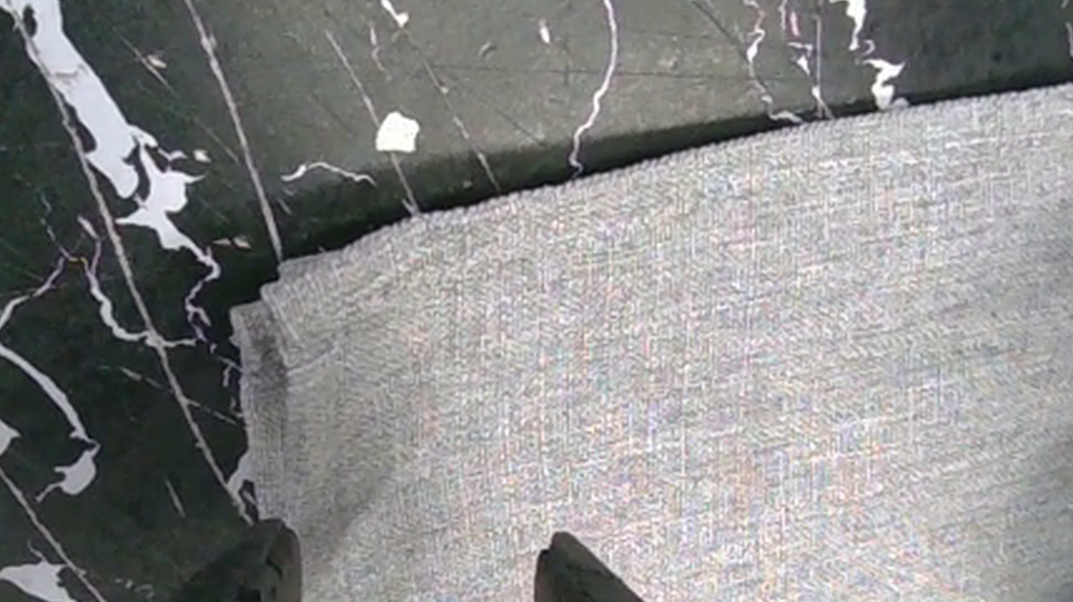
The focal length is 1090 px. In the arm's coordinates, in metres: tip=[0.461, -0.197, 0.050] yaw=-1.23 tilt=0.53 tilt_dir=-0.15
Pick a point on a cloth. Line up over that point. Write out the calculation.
Cloth: at (923, 367)
Where the gripper would land: (363, 450)
Error right in the image ≈ 0.105 m
Error up in the image ≈ 0.005 m
Image right, in the arm's axes = (cos(yaw), sin(yaw)) = (cos(-1.23), sin(-1.23)) = (0.334, -0.942)
Image up, in the arm's axes = (-sin(yaw), cos(yaw)) = (0.942, 0.334)
Move = error right × image right + error up × image up = 0.105 × (0.334, -0.942) + 0.005 × (0.942, 0.334) = (0.040, -0.097) m
Goal = tip + move = (0.461, -0.197) + (0.040, -0.097) = (0.501, -0.294) m
Length of the move = √(0.040² + (-0.097)²) = 0.105 m
Lined up before moving (within 0.02 m)? 0.105 ≥ 0.02, so no
